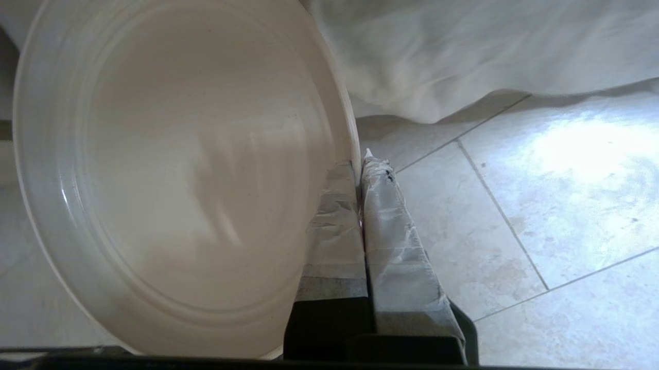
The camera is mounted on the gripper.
Query: Work out how far the point at (349, 60) is from the point at (114, 135). Use millimeters. A rough figure will do. Format: JSON
Result: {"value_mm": 160}
Query: Work out how far the point at (25, 337) is from the point at (26, 152). Use millimeters. A rough figure will do. Format: JSON
Result: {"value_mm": 1297}
Query: Work out how far the point at (572, 200) is from the point at (455, 18). Use millimeters. A rough figure will do. Format: JSON
Result: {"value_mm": 530}
Query: Tell me how far into the scene the point at (26, 152) sits, measured from the camera. Use millimeters. A rough figure will do. Format: JSON
Result: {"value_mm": 174}
Query: Who is nearer to the camera, the point at (588, 326) or the point at (349, 60)? Format: JSON
Result: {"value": "point at (349, 60)"}
Query: What is the depth value of the point at (455, 18) in millimeters? A rough figure will do. Format: JSON
Result: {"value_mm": 204}
Query: Which of the point at (25, 337) and the point at (572, 200) is the camera farther from? Format: JSON
Result: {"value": "point at (25, 337)"}
Query: Is the point at (114, 135) less than 400 millimetres from the camera? Format: JSON
Result: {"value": true}
